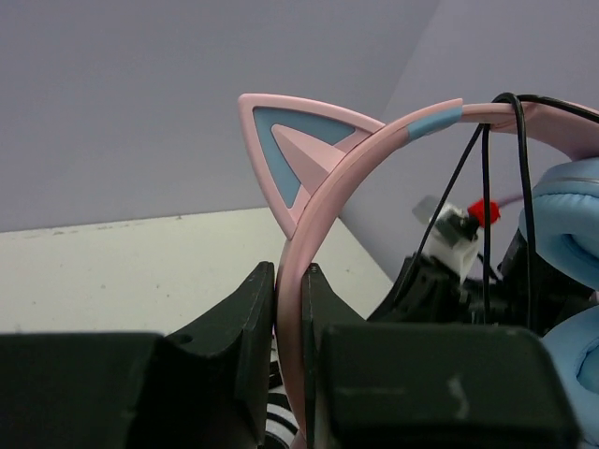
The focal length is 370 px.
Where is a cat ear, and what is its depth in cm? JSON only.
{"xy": [298, 137], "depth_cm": 12.8}
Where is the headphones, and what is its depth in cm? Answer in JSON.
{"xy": [313, 150], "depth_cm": 12.8}
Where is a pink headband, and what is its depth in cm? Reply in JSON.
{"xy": [329, 170], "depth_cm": 12.9}
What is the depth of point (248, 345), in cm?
7.7
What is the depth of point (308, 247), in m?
0.127
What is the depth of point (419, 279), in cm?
32.7
